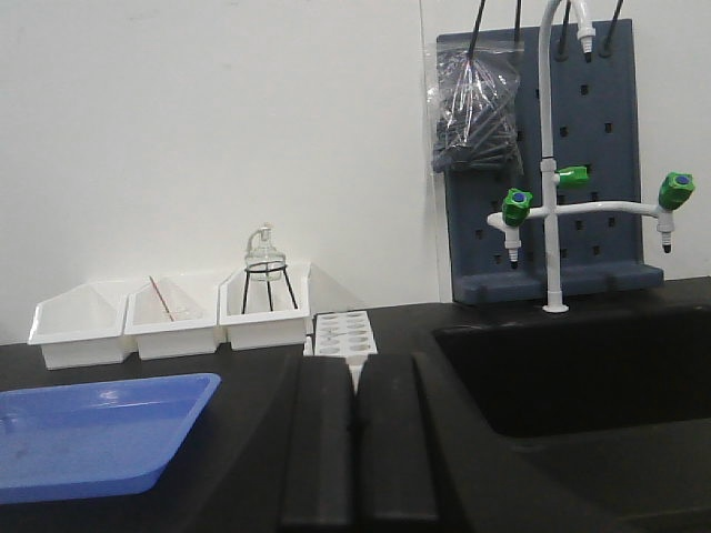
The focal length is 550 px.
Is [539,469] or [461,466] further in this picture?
[539,469]

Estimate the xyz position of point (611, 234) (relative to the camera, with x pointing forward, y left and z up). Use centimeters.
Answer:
(115.4, -52.6, 3.1)

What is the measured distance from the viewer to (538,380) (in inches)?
38.62

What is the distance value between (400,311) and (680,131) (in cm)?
70.3

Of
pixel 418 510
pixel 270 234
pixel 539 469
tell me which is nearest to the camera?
pixel 418 510

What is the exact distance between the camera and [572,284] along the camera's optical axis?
1.077 metres

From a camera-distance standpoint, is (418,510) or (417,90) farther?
(417,90)

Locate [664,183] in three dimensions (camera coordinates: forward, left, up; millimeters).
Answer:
(853, -469, 101)

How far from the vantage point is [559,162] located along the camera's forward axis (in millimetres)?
1127

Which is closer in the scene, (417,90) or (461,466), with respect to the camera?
(461,466)

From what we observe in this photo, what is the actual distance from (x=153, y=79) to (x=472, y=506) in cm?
117.9

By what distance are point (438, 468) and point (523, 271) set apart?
1121mm

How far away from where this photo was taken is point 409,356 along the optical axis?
0.115 m

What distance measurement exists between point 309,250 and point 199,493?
2.220ft

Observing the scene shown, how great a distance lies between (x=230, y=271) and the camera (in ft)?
3.794

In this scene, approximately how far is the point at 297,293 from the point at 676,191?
652mm

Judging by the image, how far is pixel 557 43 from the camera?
1095 mm

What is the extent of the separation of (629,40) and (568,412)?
0.739m

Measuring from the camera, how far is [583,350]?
97.9 centimetres

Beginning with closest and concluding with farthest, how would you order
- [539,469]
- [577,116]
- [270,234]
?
1. [539,469]
2. [270,234]
3. [577,116]

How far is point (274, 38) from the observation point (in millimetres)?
1104

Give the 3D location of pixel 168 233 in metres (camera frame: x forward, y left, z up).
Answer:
(1.147, 0.393, 0.034)

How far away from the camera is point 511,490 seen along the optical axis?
2.82 inches
